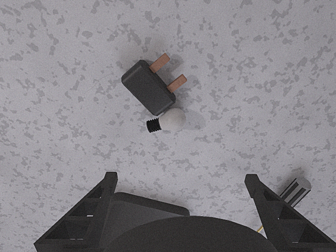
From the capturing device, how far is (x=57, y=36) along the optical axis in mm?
173

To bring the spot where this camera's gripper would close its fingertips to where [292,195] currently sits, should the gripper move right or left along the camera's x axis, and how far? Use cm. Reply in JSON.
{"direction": "right", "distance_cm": 12.8}

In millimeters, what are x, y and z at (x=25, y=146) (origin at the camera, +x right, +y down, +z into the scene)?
(-146, 21, 227)

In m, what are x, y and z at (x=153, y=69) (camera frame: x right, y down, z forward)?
(-0.011, -0.045, 0.176)

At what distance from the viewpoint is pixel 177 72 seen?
0.188m

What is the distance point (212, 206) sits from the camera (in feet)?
0.897

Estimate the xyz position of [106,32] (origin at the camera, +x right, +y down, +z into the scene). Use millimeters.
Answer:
(-48, -72, 172)

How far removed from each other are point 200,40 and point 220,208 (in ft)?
0.660

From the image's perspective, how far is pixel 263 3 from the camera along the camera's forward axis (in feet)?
0.530

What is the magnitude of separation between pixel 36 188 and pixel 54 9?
198mm

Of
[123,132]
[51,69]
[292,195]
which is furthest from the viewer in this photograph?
[292,195]

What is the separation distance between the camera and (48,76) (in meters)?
0.190

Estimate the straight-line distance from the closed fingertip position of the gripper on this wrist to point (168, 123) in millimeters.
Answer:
57

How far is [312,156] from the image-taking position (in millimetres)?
233

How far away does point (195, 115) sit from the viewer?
20.9cm

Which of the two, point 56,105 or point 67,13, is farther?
point 56,105

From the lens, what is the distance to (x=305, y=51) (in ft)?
0.586

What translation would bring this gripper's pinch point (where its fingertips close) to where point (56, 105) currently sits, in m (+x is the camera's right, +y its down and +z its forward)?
(-0.111, -0.053, 0.056)

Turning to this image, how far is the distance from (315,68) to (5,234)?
0.416 m

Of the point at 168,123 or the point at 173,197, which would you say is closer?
the point at 168,123

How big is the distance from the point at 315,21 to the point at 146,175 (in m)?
0.207

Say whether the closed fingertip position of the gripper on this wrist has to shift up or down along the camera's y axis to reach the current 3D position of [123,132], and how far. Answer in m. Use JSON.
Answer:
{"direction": "up", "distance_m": 0.028}

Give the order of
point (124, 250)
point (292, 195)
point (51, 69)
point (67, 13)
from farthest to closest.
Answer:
1. point (292, 195)
2. point (51, 69)
3. point (67, 13)
4. point (124, 250)

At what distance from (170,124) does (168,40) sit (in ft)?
0.223

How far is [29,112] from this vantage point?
0.207 metres

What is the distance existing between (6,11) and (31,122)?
96mm

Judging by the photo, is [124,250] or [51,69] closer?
[124,250]
